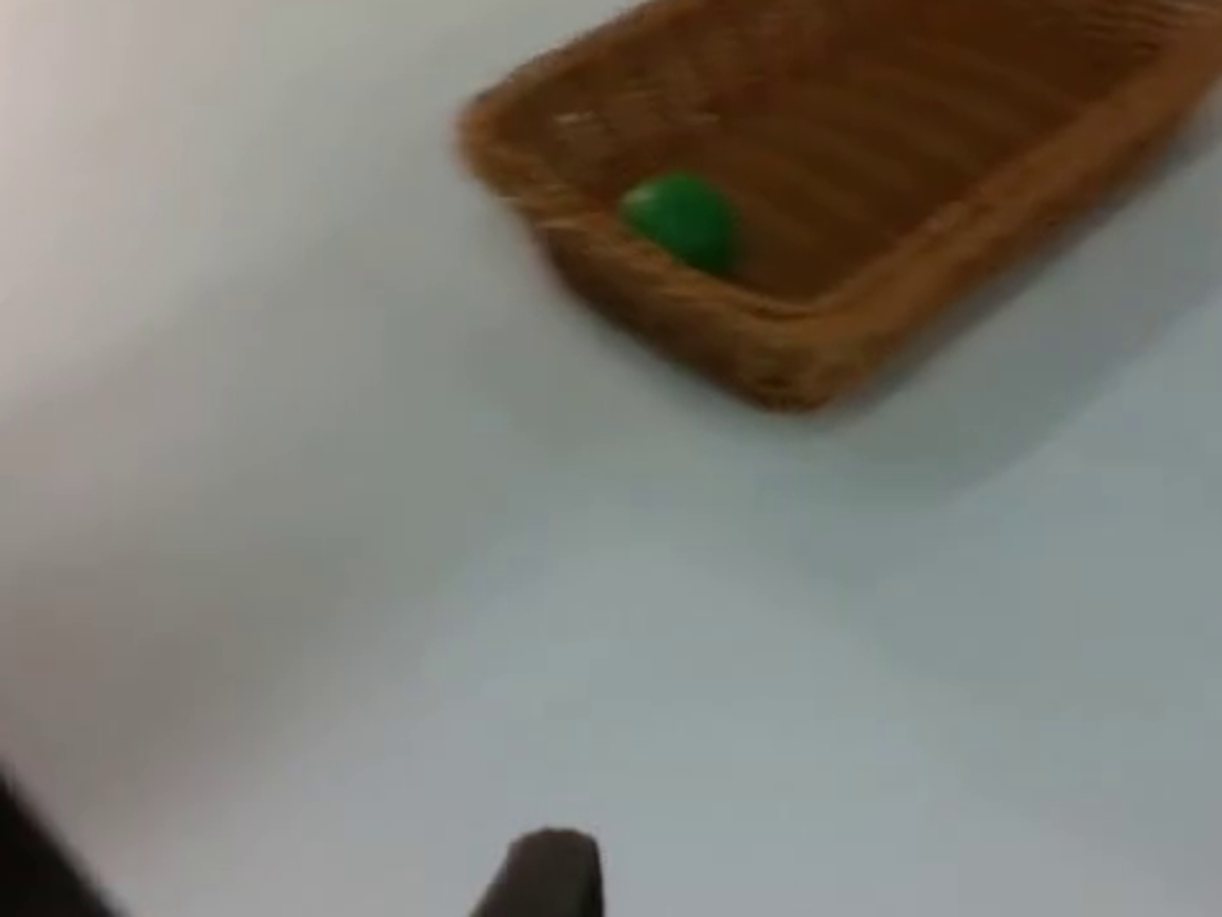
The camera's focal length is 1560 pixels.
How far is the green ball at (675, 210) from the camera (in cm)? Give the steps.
True size ≈ 4.2 cm
Endpoints: (637, 185), (735, 250)
Size in pixels = √((735 - 637)² + (250 - 185)²) = 118 px
Distance from the camera = focal length · true size / size in pixels = 1560 · 4.2 / 118 = 55.5 cm
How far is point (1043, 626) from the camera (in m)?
0.478
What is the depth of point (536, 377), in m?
0.564
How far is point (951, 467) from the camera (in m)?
0.524
